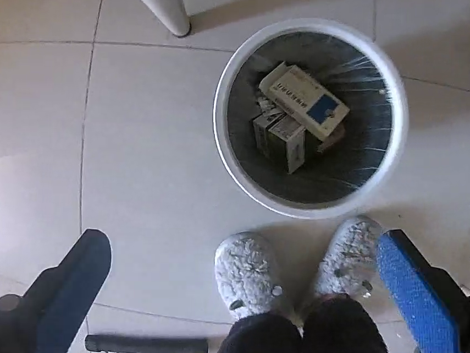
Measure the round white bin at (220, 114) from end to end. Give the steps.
Physical span ≈ 24.6 cm
Edge pixels: (259, 204), (358, 32)
Span in pixels = √((358 - 259)² + (204 - 32)²) = 198 px
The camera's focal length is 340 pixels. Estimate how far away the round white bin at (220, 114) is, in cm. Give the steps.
Distance from the camera = focal length · physical span / span in pixels = 340 · 24.6 / 198 = 42.2 cm
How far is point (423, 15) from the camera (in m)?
0.66
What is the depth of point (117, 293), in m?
0.66
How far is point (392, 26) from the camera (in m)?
0.66
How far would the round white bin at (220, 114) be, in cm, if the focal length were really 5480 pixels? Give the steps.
Distance from the camera = focal length · physical span / span in pixels = 5480 · 24.6 / 198 = 680.8 cm
